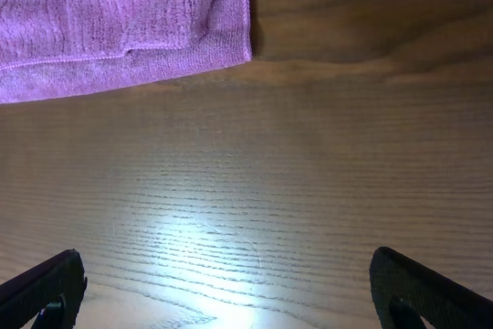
Query: Compute the distance from the fingertips to the purple cloth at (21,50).
a: 242 mm
b: 149 mm
c: 395 mm
Result: a: 242 mm
